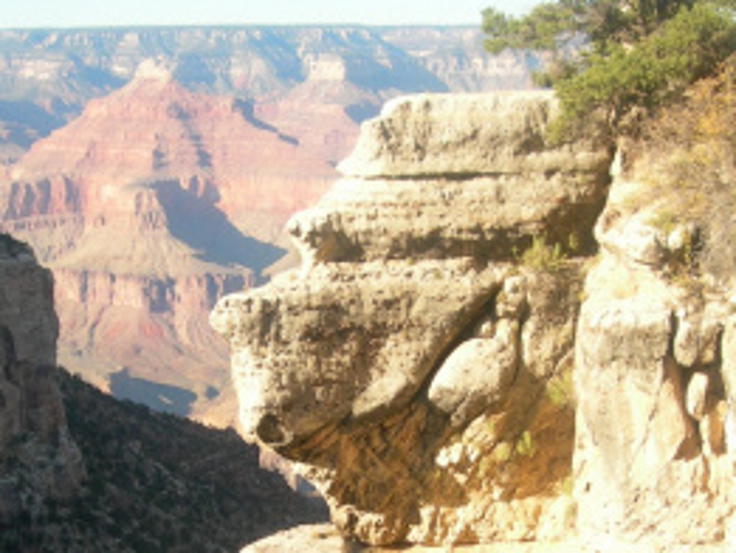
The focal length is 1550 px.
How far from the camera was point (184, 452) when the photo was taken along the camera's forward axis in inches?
1995

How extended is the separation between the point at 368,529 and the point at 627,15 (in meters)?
6.02

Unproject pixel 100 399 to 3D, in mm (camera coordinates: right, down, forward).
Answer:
(-9410, 4312, 54269)

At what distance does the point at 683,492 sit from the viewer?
13320 mm

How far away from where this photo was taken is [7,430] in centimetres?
4635

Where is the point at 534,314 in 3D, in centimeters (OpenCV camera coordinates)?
(163, 38, 1521)

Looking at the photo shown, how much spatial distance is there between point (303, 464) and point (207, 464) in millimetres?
34006

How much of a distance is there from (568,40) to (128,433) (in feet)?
119

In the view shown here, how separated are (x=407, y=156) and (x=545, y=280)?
1.83 metres

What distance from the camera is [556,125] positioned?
596 inches

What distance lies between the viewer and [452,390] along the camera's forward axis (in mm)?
15425

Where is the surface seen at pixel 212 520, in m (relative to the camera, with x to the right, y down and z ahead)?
(-4.64, 7.28, 45.87)

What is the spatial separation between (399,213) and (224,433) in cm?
3931

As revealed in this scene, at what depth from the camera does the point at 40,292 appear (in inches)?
1917

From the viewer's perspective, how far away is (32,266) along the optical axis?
4904 centimetres

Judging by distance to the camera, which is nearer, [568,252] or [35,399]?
[568,252]

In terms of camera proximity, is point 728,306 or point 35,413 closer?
point 728,306

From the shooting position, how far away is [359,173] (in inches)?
616

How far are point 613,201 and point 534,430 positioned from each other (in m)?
2.42

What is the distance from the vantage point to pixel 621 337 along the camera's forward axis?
13477 millimetres

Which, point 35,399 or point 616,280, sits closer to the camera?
point 616,280
